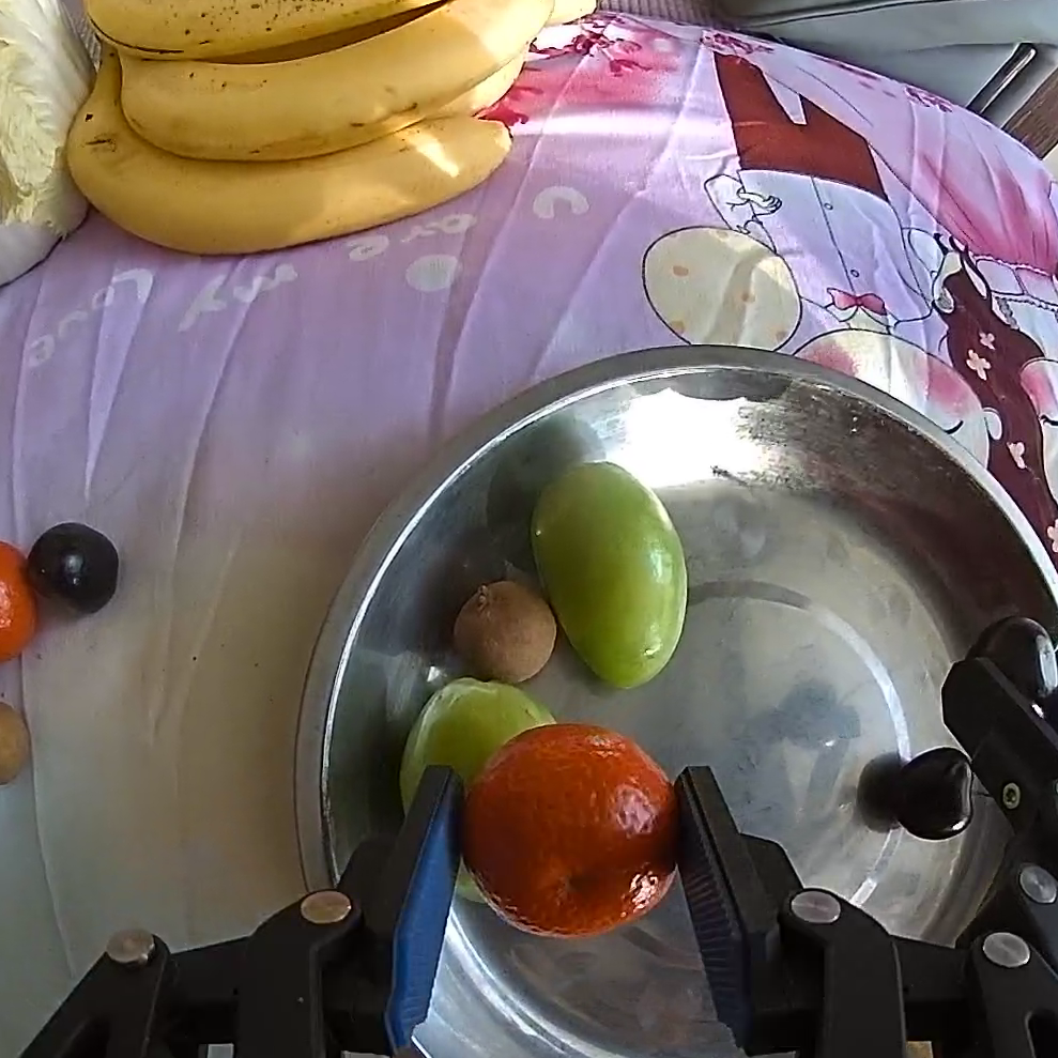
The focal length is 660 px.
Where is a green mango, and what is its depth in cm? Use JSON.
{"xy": [611, 573], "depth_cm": 15.4}
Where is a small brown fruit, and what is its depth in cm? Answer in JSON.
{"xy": [504, 632], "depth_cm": 15.9}
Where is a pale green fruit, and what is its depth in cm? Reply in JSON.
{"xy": [472, 729], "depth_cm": 14.2}
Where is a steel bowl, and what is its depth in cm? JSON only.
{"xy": [915, 428], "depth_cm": 17.3}
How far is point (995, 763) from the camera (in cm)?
11.0
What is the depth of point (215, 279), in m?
0.19
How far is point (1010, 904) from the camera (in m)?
0.07
